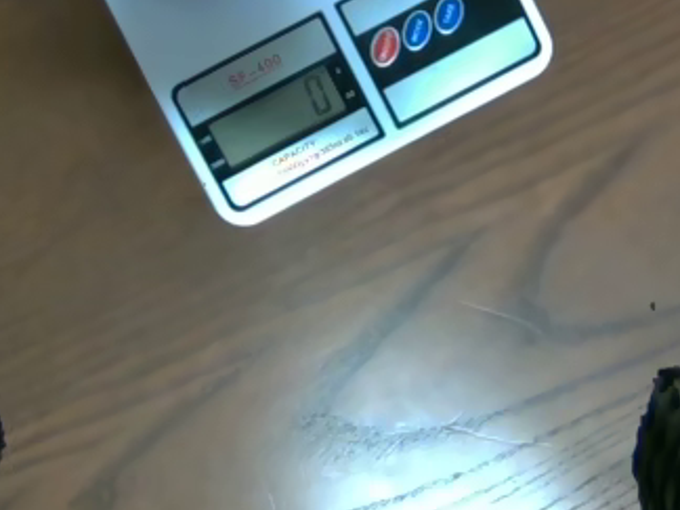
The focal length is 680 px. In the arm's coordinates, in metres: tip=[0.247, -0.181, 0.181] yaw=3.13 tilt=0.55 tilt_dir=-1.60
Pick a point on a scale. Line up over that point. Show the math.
Scale: pixel (278, 36)
Going straight down, the gripper lands at: (315, 306)
Gap right in the picture ≈ -0.016 m
Gap up in the picture ≈ 0.107 m
Picture right, in the arm's axes = (cos(yaw), sin(yaw)) = (cos(3.13), sin(3.13)) = (-1.000, 0.012)
Picture up, in the arm's axes = (-sin(yaw), cos(yaw)) = (-0.012, -1.000)
Move = gap right · picture right + gap up · picture up = -0.016 · (-1.000, 0.012) + 0.107 · (-0.012, -1.000) = (0.015, -0.107) m
Target = tip + move = (0.247, -0.181) + (0.015, -0.107) = (0.262, -0.288) m
Length of the move = √(0.015² + (-0.107)²) = 0.108 m
Already lined up (within 0.02 m)? 0.108 ≥ 0.02, so no
